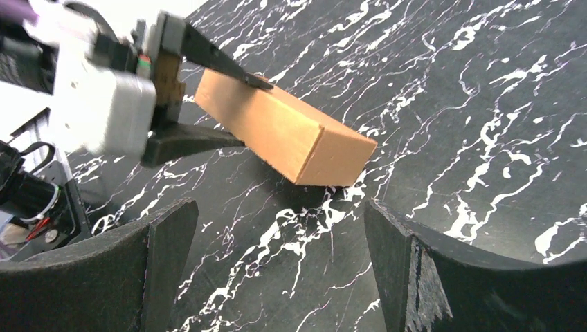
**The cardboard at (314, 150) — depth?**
23.3 cm.

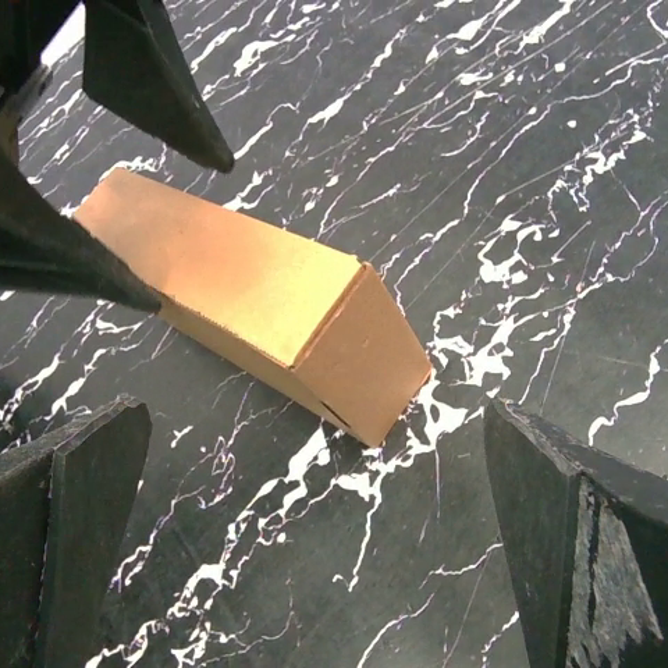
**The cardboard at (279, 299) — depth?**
23.5 cm.

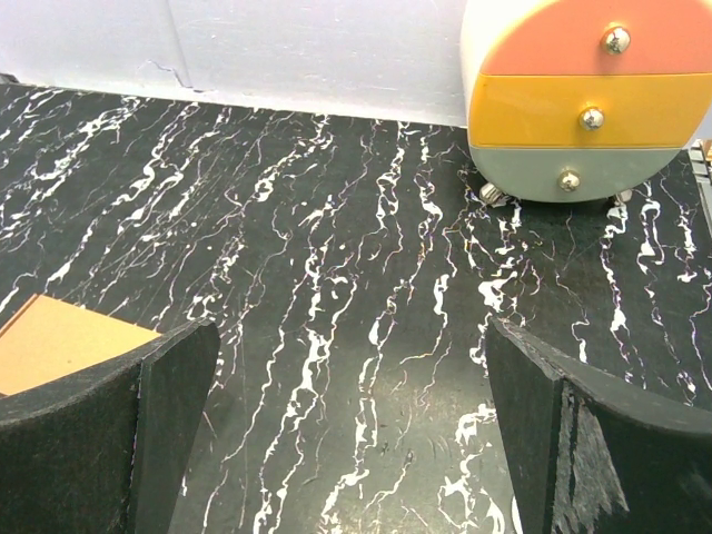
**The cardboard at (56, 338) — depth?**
42.9 cm.

